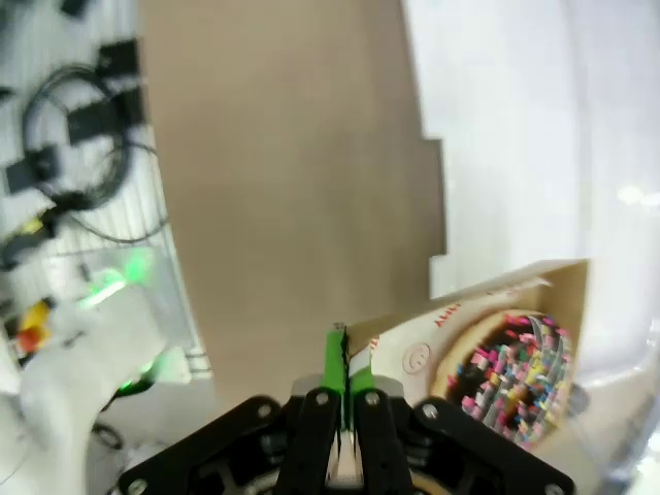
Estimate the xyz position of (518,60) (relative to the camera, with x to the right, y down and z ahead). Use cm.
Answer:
(16.1, -16.9, 26.3)

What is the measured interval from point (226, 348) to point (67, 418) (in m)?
0.203

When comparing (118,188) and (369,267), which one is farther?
(118,188)

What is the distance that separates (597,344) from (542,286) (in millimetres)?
281

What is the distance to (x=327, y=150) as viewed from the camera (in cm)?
30.9

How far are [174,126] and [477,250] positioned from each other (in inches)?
11.77

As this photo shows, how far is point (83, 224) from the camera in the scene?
0.493 metres

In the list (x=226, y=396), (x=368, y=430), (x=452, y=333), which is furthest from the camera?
(x=226, y=396)

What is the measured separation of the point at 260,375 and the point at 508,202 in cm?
30.8

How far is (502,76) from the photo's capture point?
26.9 centimetres

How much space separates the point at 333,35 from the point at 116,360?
44.7 cm

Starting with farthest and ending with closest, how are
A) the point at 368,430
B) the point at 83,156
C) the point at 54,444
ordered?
the point at 83,156 → the point at 54,444 → the point at 368,430

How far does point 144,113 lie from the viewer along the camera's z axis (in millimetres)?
437

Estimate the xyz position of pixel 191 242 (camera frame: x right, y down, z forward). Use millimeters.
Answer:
(-135, -13, 345)

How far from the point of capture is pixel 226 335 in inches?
14.84

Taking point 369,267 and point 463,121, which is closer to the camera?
point 463,121

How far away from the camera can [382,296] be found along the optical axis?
1.151 ft

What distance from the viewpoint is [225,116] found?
304 millimetres

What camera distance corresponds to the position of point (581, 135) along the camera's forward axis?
27.9 cm

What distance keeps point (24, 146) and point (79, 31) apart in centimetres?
20.8

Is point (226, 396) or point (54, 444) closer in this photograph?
point (54, 444)

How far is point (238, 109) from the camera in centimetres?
30.2

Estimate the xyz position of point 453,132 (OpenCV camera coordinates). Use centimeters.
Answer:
(10.2, -10.3, 28.8)
